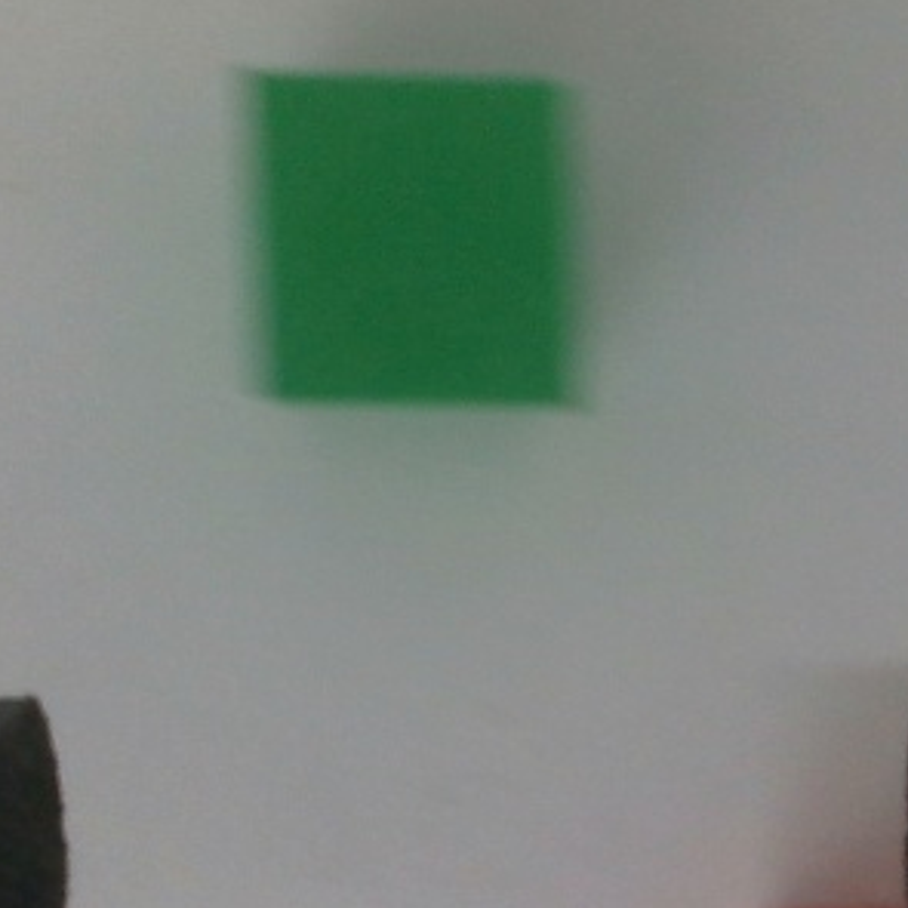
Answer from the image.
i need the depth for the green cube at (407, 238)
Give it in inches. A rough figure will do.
8

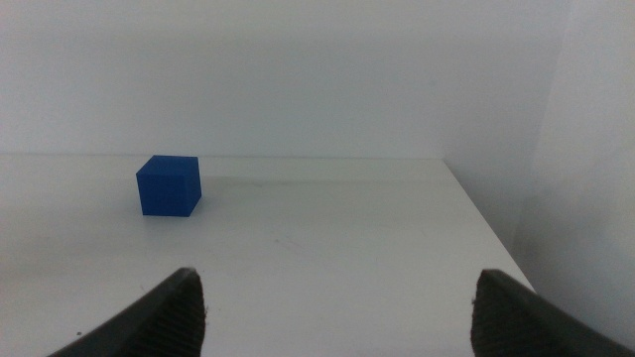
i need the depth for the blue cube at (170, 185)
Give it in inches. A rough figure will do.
19

